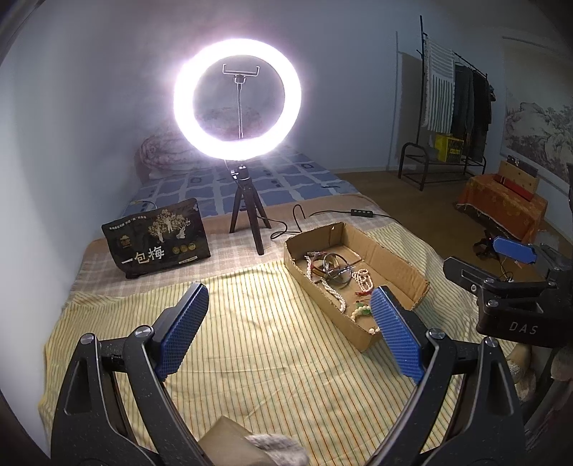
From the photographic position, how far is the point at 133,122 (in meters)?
0.898

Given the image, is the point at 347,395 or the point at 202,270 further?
the point at 202,270

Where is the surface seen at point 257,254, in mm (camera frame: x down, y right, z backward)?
(66, -70, -515)

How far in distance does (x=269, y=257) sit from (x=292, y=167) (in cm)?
74.6

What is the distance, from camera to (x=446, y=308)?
1.098 feet

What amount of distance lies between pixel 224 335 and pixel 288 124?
0.424m

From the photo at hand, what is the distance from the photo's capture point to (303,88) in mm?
1510

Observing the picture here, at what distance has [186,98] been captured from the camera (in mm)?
328

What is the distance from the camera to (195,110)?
0.352 meters

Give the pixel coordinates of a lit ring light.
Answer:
(237, 100)

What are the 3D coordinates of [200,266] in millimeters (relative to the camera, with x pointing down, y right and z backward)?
(92, -199, -471)

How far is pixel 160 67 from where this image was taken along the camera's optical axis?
0.990 metres

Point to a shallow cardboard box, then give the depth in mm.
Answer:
(390,256), 405 mm

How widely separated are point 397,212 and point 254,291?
1290mm

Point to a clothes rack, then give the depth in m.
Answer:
(451, 108), 1.501 m

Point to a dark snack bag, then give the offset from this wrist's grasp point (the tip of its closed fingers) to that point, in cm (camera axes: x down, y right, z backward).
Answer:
(156, 238), offset (-0.7, -28.7, -29.2)

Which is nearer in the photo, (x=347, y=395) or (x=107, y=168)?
(x=347, y=395)

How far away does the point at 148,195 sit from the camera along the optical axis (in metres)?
0.879

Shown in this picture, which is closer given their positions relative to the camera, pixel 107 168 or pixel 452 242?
pixel 107 168

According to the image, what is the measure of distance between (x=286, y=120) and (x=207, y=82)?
0.600ft

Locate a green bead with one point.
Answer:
(367, 310)

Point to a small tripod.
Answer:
(251,206)

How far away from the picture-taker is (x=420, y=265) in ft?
1.459
